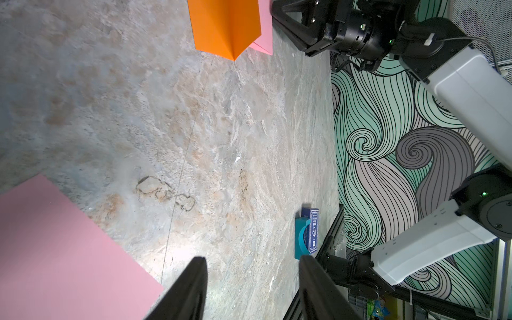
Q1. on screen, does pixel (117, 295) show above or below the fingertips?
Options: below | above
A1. below

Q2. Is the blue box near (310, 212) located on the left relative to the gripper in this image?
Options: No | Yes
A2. No

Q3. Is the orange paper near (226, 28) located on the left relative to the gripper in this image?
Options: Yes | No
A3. Yes

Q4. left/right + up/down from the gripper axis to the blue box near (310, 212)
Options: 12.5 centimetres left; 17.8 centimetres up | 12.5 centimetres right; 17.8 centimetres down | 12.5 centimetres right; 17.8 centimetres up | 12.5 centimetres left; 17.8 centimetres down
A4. 12.5 centimetres right; 17.8 centimetres down

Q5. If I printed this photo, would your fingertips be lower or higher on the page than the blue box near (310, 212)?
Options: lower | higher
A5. lower

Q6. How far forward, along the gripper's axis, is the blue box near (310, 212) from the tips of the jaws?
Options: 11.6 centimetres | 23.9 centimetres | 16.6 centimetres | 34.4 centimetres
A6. 23.9 centimetres

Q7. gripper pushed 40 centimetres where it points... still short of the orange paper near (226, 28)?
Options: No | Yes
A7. No

